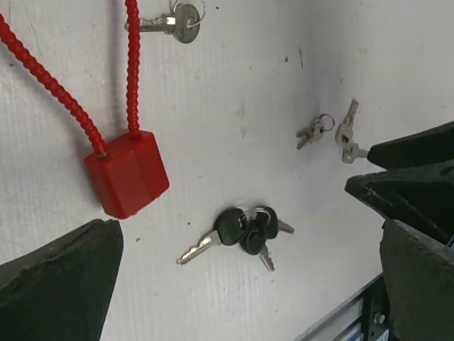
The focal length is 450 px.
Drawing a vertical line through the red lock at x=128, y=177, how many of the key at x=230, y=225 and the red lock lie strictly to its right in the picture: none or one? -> One
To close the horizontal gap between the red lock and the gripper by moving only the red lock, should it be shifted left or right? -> Right
